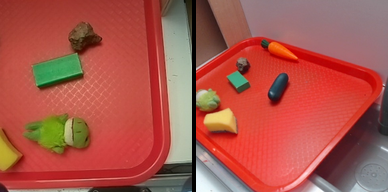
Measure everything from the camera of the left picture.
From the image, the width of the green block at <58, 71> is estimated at 1.2 inches.
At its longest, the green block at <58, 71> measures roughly 2.4 inches.
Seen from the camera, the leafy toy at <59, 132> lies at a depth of 10.2 inches.
